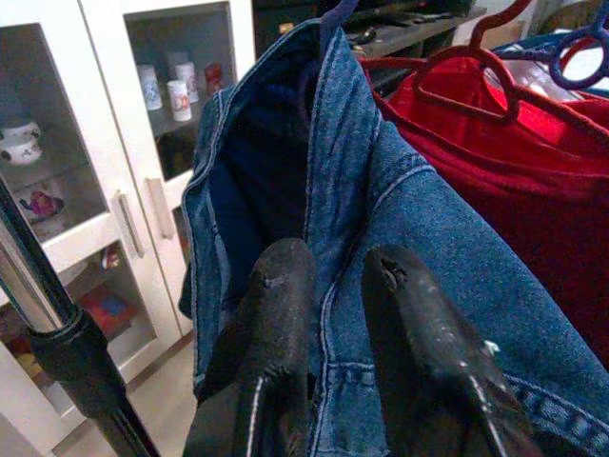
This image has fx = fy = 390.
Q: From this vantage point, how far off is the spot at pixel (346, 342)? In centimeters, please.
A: 18.2 centimeters
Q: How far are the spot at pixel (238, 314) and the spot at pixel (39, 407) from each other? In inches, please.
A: 34.4 inches
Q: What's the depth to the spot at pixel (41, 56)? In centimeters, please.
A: 55.2 centimeters
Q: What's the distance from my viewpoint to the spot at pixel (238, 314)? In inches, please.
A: 2.7 inches
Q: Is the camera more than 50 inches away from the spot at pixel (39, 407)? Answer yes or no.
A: no
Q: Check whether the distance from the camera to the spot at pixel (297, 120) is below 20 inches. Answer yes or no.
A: yes
